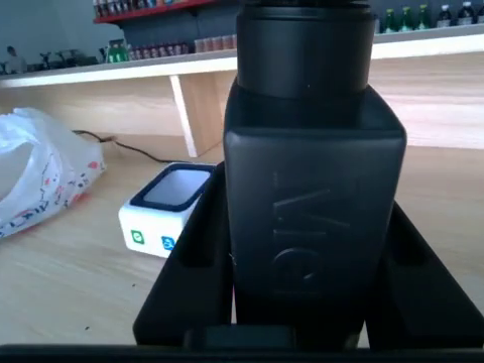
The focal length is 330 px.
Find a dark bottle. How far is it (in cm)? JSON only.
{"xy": [315, 142], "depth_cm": 6.3}
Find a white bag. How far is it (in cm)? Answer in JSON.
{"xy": [34, 164], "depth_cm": 45.7}
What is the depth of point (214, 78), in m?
0.671
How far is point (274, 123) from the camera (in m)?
0.065
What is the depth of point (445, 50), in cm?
37.4
